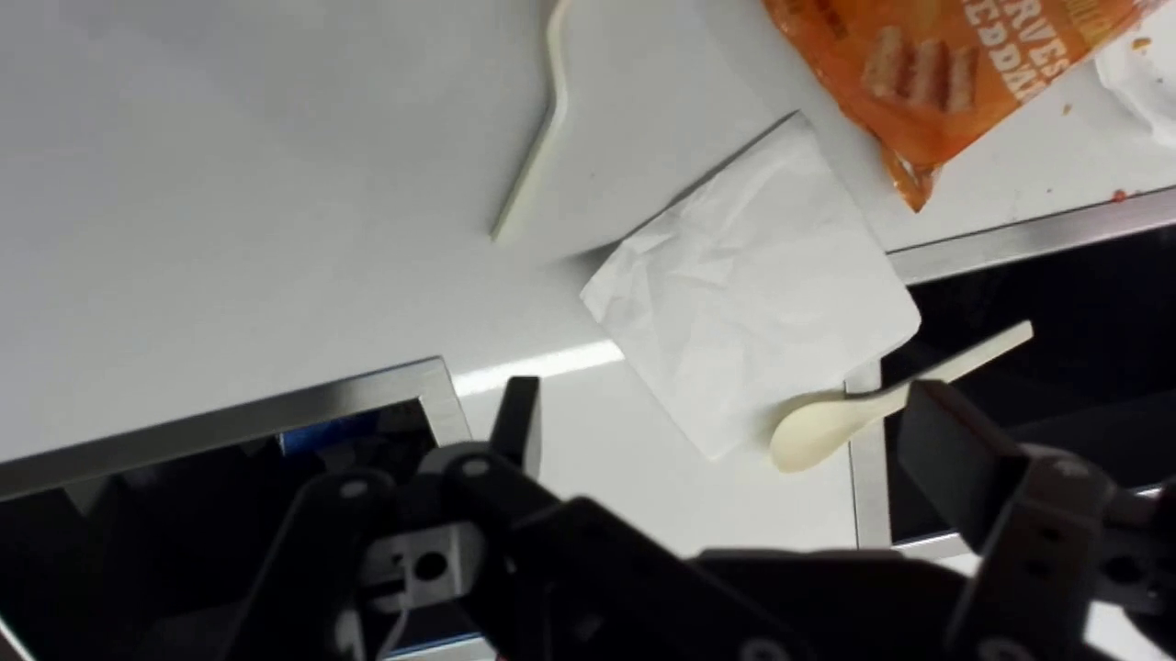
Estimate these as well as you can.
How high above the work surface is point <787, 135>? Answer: 0.0 inches
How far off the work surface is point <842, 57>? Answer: 1.4 inches
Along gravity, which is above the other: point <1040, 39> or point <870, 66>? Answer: point <1040, 39>
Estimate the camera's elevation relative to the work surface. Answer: 11.2 inches
